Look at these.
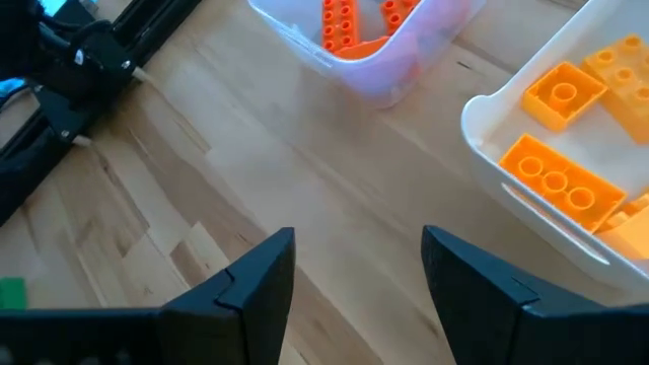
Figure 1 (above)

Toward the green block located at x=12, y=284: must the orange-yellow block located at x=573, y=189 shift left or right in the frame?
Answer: left
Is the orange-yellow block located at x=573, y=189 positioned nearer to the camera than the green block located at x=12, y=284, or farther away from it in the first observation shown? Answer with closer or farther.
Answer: closer
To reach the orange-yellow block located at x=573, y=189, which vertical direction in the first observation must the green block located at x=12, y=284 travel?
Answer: up
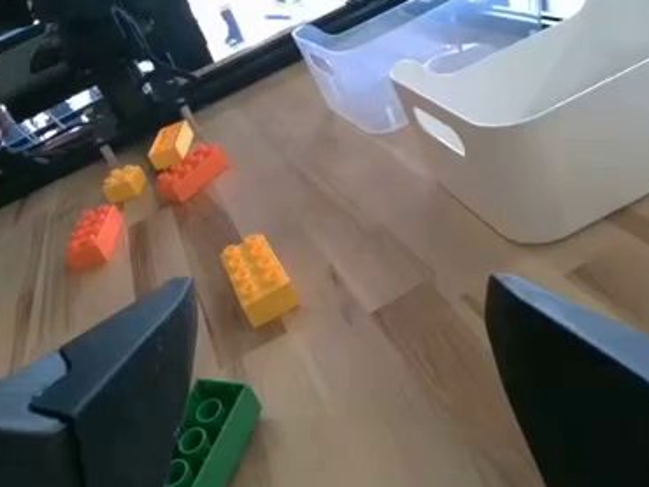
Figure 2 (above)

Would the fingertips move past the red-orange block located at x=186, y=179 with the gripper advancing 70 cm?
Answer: yep
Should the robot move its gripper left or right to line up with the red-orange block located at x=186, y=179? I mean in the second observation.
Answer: left
